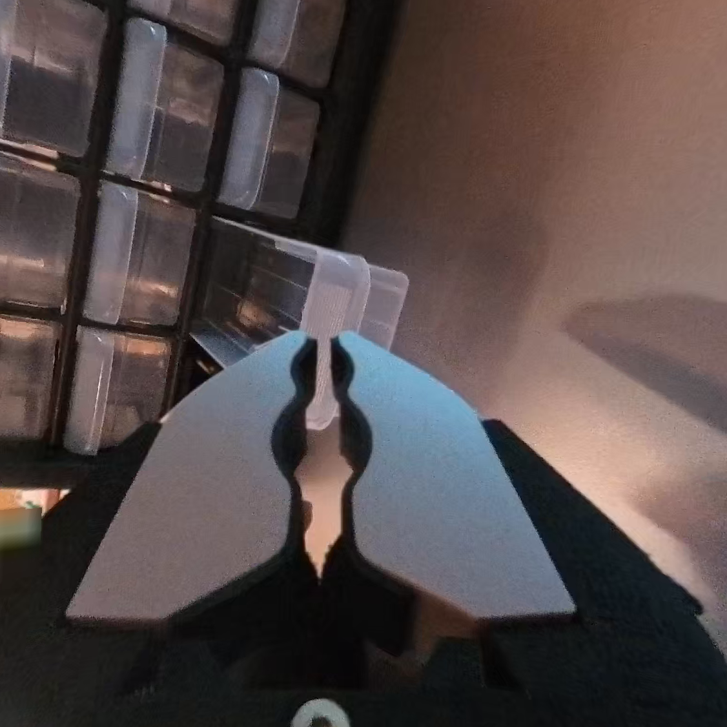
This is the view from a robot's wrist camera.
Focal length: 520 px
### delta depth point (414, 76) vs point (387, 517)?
Around 0.143 metres.

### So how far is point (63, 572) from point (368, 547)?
Around 0.041 metres.

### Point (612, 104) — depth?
Around 0.143 metres.

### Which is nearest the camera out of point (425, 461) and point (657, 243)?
Point (425, 461).

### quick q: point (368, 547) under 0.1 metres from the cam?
Yes.

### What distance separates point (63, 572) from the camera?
Around 0.065 metres.

